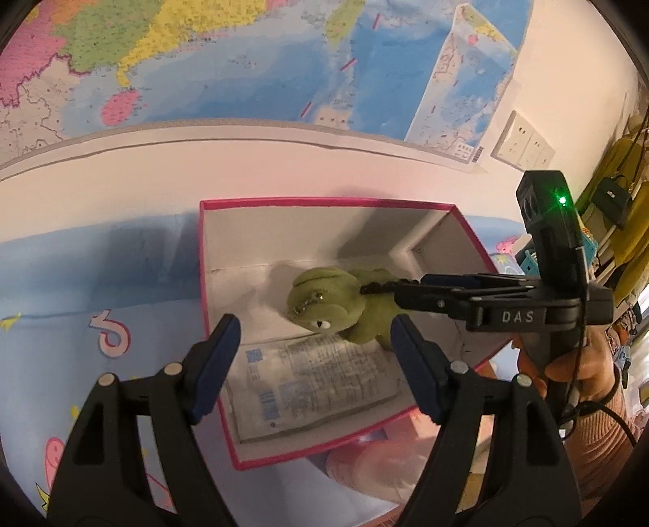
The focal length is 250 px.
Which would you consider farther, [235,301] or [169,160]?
[235,301]

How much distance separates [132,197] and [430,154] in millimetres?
333

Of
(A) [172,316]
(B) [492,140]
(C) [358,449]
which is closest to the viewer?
(C) [358,449]

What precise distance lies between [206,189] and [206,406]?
20.1cm

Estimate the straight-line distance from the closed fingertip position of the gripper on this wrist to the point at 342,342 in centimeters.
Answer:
10.4

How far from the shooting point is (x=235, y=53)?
0.131 metres

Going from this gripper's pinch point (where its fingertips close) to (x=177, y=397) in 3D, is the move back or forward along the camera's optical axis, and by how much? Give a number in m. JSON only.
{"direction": "back", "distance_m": 0.071}

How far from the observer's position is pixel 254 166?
218mm

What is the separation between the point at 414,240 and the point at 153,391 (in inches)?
12.62

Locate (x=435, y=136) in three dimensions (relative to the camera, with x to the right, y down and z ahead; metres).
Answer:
(0.141, -0.138, 0.243)

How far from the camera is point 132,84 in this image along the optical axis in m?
0.117

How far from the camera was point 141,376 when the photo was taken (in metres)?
0.164

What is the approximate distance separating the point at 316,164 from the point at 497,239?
0.458 meters

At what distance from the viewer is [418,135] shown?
0.778ft

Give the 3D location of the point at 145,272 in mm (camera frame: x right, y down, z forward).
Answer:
(-175, 18, 214)

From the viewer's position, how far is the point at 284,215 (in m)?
0.206

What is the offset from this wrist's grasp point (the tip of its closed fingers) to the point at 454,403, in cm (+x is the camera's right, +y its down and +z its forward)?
(4.2, 0.9, -7.5)

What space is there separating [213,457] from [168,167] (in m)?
0.251

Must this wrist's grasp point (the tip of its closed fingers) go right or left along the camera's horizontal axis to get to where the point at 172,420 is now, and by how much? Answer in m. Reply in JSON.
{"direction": "left", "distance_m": 0.039}

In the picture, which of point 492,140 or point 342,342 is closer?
point 342,342

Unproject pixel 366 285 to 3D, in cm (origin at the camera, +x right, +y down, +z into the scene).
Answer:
(4.4, 2.6, 20.4)

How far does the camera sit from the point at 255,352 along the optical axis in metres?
0.197

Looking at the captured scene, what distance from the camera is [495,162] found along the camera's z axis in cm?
30.0

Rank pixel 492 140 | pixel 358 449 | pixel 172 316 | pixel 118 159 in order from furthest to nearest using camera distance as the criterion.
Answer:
pixel 492 140
pixel 172 316
pixel 118 159
pixel 358 449

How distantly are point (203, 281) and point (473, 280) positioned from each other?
0.725 feet

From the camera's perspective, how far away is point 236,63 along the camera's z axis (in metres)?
0.138
